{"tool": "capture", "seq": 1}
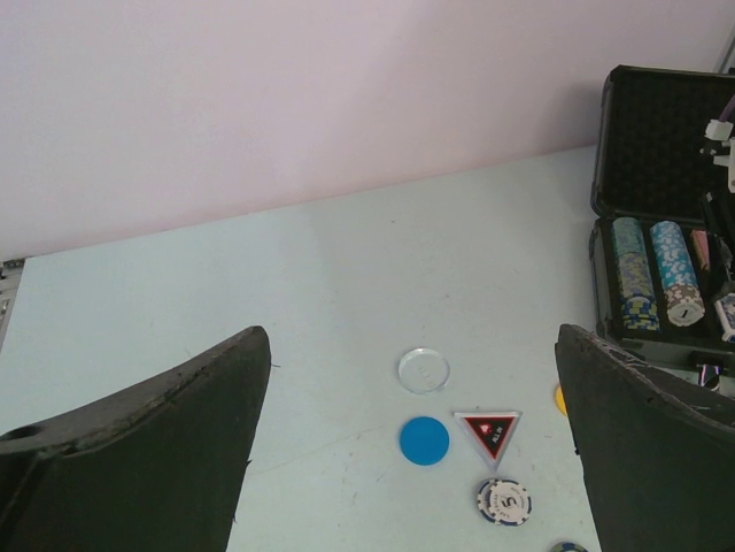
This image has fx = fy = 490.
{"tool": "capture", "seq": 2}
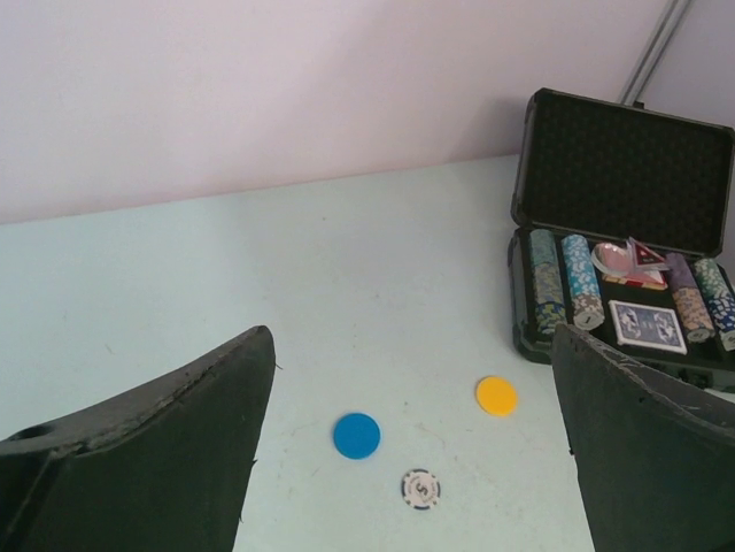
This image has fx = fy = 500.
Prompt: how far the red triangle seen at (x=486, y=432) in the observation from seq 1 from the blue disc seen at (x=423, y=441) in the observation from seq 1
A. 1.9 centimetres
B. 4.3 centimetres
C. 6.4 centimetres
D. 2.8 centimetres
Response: C

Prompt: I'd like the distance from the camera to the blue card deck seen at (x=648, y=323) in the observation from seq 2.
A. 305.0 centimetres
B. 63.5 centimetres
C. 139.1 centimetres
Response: B

